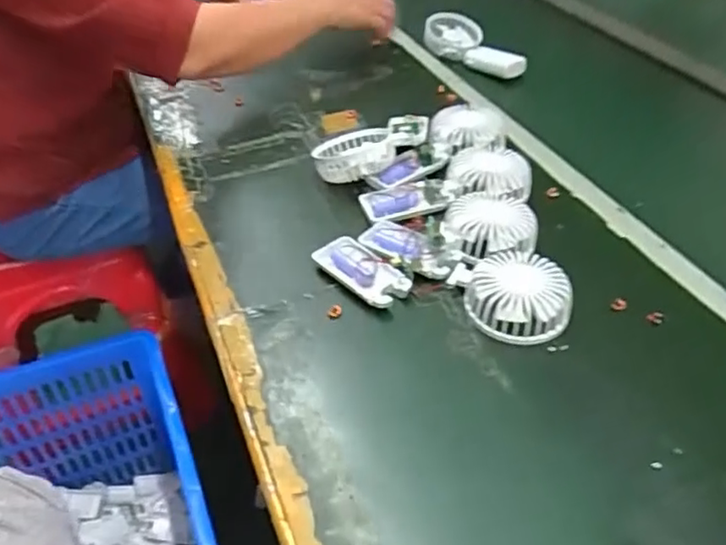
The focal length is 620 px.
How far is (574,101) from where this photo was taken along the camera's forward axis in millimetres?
935

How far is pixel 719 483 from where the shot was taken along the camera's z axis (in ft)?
1.39

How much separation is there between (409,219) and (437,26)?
0.48m

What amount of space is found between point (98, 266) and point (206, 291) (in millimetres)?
469

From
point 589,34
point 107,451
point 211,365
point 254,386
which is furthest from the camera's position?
point 211,365

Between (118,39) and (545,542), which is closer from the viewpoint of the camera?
(545,542)

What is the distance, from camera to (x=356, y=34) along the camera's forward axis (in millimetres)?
884

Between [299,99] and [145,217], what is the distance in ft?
0.91

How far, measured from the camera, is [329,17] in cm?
83.2

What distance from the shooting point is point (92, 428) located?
999 millimetres

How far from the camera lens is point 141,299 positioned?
1.03 metres

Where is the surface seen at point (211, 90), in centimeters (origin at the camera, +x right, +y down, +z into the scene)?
(-20.7, -24.9, 85.1)

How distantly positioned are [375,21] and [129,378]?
0.64 m

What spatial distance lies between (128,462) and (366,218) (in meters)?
0.71

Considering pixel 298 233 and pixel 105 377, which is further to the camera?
pixel 105 377

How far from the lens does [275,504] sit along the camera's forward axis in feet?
1.40

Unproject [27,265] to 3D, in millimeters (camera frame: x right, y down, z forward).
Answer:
(-502, -11, 932)

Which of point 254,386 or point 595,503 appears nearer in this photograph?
point 595,503

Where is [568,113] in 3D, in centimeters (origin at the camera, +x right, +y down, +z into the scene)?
(31.2, -24.1, 94.7)

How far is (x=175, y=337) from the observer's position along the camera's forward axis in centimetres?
119.9

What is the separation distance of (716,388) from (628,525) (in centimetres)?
14.3

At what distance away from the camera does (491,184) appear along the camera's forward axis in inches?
25.26

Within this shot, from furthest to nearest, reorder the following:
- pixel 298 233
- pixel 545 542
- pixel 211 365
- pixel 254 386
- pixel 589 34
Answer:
pixel 211 365
pixel 589 34
pixel 298 233
pixel 254 386
pixel 545 542
